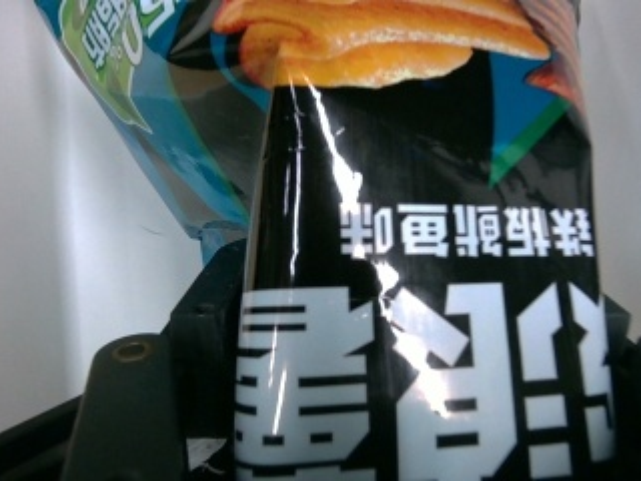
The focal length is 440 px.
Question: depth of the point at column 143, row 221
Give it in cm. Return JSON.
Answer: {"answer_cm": 15.5}

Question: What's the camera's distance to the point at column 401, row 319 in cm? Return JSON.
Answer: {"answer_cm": 6.0}

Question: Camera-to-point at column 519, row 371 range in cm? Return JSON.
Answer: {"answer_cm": 6.0}

